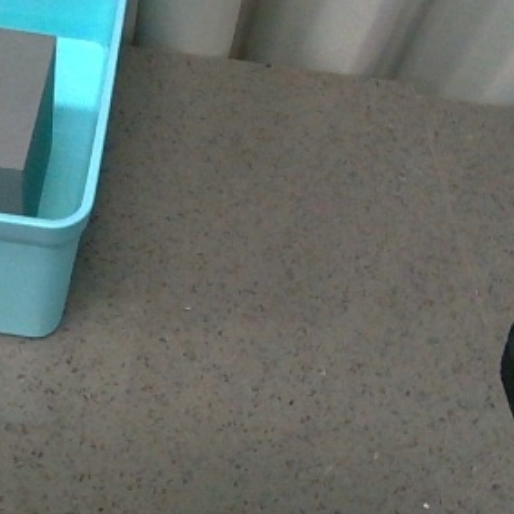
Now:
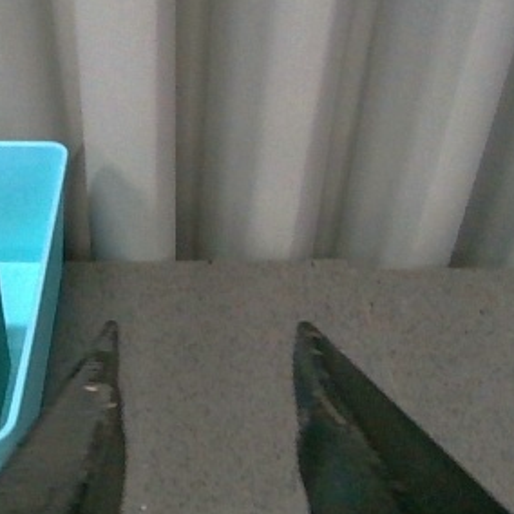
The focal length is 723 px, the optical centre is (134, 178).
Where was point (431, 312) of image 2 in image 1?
[497, 151]
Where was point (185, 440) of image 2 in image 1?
[235, 247]
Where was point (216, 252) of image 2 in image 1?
[270, 56]
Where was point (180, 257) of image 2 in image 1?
[234, 56]
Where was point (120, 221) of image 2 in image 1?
[178, 6]
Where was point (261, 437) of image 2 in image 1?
[314, 253]
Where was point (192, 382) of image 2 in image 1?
[244, 189]
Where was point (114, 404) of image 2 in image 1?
on the gripper
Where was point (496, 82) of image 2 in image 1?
out of view
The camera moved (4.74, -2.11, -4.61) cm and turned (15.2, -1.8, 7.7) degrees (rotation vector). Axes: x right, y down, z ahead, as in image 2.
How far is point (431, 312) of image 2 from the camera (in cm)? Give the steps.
In image 1: (497, 151)
Lens distortion: small
Without the rotation = (497, 151) rotated by (-15.2, 1.8, -7.7) degrees = (538, 294)
Shift in x = 538 - 431 = 107 px
Pixels from centre = 538 - 134 = 404 px
Depth = (focal length * move right - pixels from centre * move ahead) / shift = (723 * 4.74 - 404 * (-4.61)) / 107 = (3427.02 - (-1862.44)) / 107 = 5289.46 / 107 = 49.4 cm
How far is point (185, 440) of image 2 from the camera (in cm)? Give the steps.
In image 1: (235, 247)
Lens distortion: small
Without the rotation = (235, 247) rotated by (-15.2, 1.8, -7.7) degrees = (288, 434)
Shift in x = 288 - 185 = 103 px
Pixels from centre = 288 - 134 = 154 px
Depth = (focal length * move right - pixels from centre * move ahead) / shift = (723 * 4.74 - 154 * (-4.61)) / 103 = (3427.02 - (-709.94)) / 103 = 4136.96 / 103 = 40.2 cm
